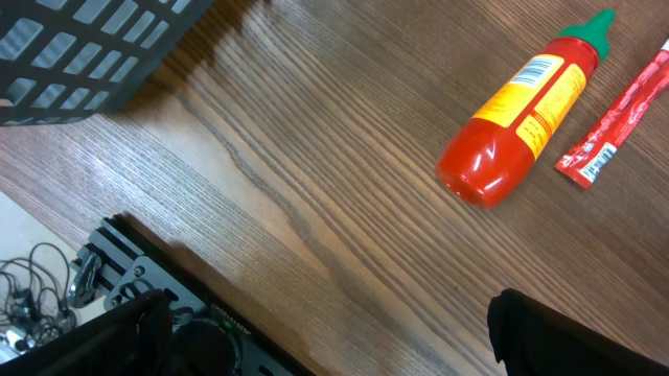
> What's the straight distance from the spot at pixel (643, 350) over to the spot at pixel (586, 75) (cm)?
About 26.0 centimeters.
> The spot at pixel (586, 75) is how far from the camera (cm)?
About 25.7 centimeters.
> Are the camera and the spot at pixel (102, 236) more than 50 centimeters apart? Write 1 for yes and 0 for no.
0
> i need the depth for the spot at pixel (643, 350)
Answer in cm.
About 31.2 centimeters.
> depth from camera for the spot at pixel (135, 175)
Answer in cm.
About 32.4 centimeters.
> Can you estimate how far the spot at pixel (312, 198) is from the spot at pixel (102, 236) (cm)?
About 19.9 centimeters.
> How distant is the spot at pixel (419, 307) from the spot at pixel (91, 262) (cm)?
About 31.1 centimeters.
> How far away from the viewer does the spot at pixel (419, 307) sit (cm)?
About 32.1 centimeters.
